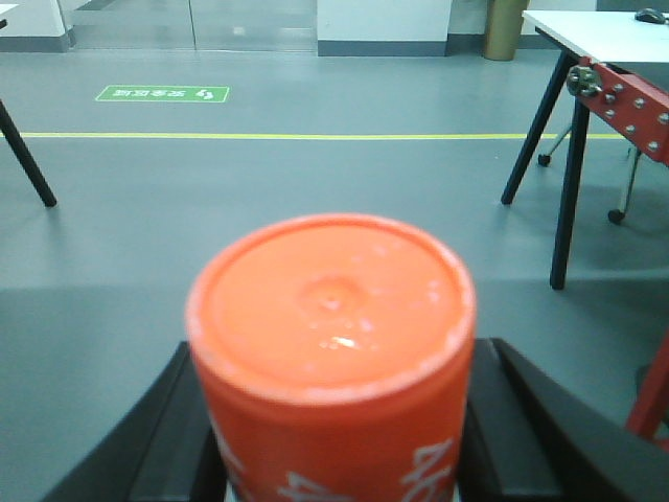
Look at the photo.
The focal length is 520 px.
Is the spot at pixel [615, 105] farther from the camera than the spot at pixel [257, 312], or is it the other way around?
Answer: The spot at pixel [615, 105] is farther.
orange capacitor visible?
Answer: Yep
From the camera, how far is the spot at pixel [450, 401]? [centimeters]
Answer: About 8.5 cm.
